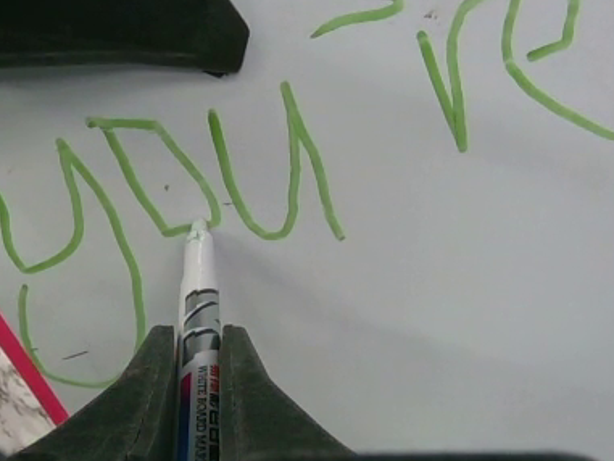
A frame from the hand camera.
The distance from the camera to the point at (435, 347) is 21.7 cm.
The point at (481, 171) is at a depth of 19.3 cm.
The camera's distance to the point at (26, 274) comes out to 18.4 cm.
